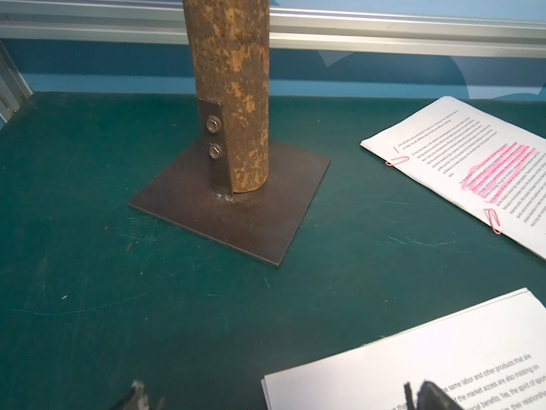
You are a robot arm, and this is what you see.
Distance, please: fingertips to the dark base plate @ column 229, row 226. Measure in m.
roughly 0.139 m
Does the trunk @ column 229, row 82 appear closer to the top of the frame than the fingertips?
Yes.
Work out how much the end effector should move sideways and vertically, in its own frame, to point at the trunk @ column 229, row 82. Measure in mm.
Shift 34 mm left and 94 mm up.
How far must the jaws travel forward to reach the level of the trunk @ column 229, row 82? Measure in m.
Approximately 0.130 m.
